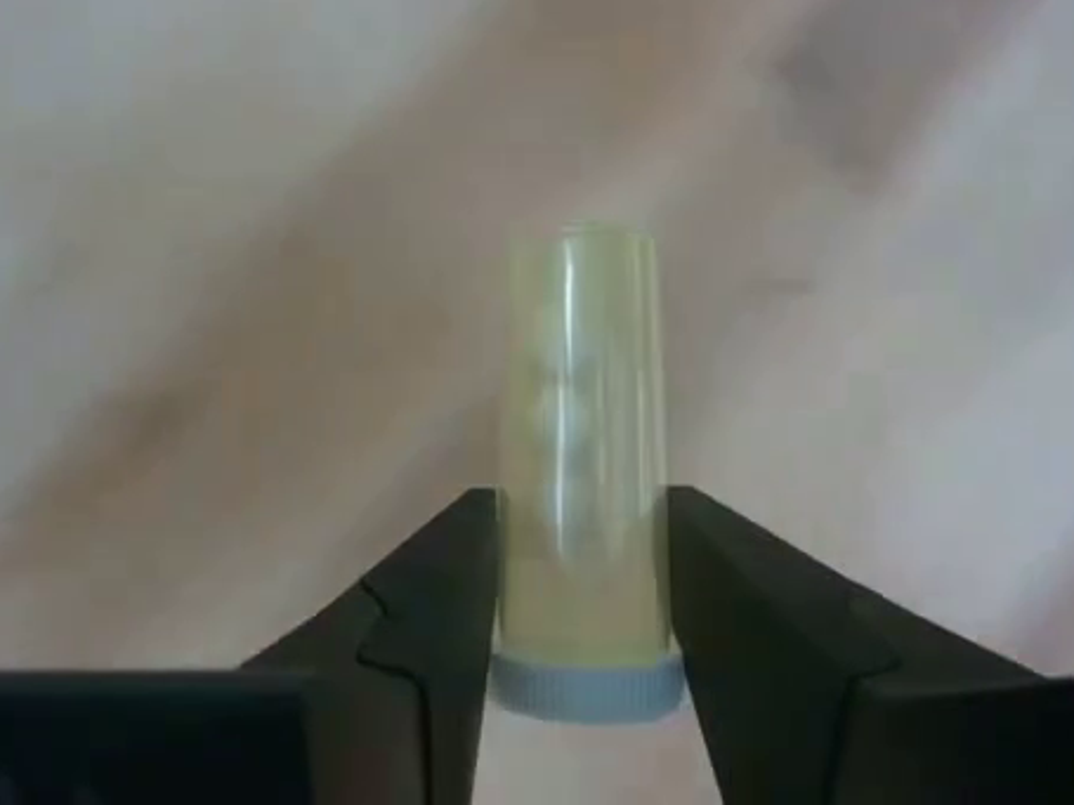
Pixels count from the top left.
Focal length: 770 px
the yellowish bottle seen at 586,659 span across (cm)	2.4
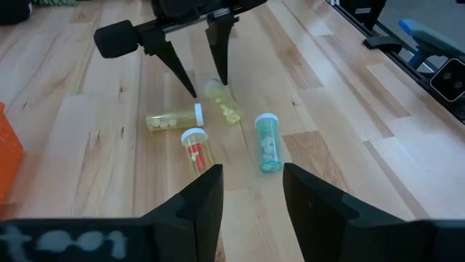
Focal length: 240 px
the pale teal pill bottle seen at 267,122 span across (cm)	2.3
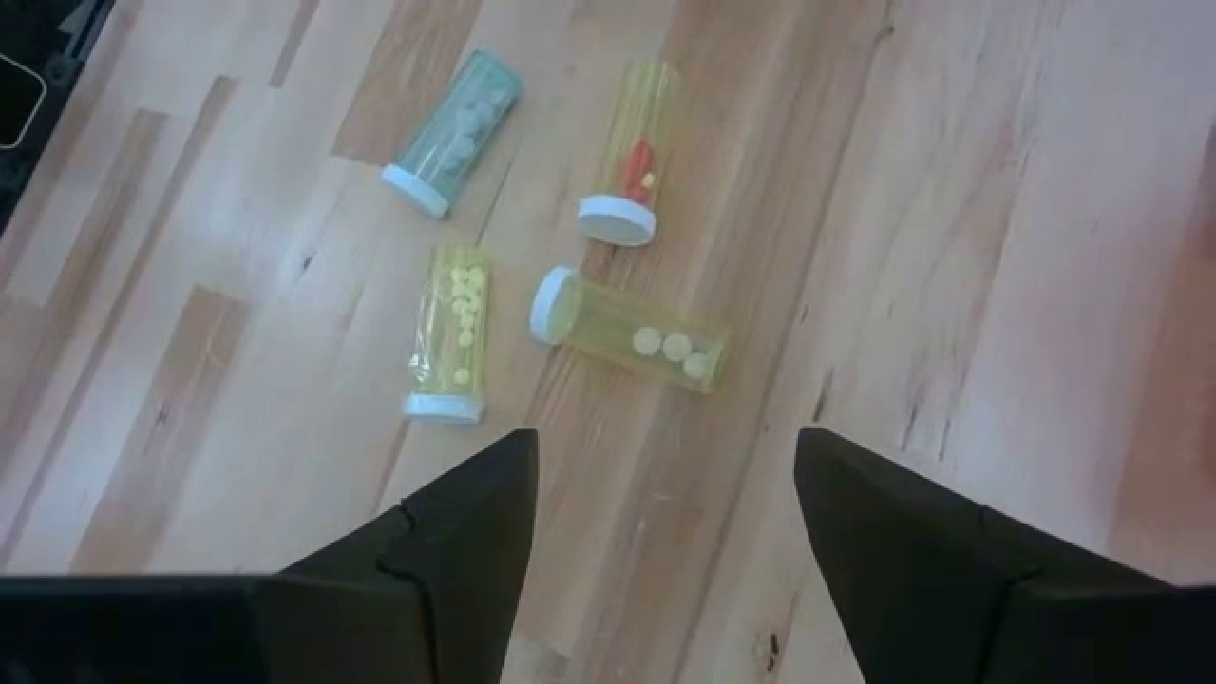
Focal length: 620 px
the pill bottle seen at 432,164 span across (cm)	2.3
